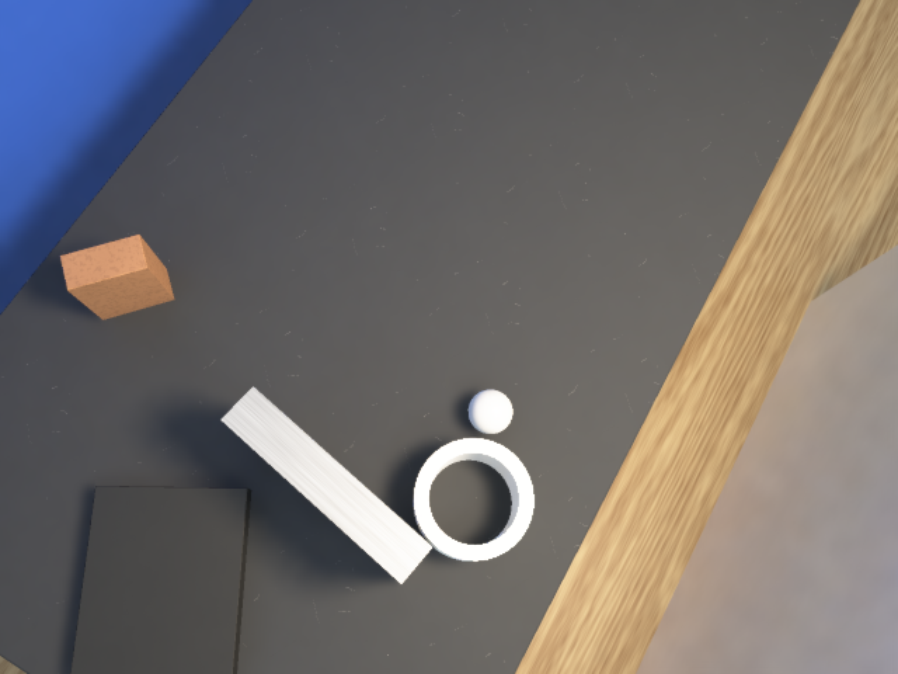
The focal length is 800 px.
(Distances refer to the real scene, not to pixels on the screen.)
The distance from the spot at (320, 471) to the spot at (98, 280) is 257 mm.
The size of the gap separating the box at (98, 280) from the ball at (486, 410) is 293 mm.
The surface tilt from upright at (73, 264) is 90 deg.
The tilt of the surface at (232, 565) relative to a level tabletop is 0 deg.
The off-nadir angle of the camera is 16 deg.
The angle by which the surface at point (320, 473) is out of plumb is 90 deg.
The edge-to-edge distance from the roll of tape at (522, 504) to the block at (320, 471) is 5 mm.
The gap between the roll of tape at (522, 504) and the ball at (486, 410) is 11 mm.
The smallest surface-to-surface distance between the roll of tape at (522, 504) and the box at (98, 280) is 283 mm.
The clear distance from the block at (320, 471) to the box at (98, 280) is 151 mm.
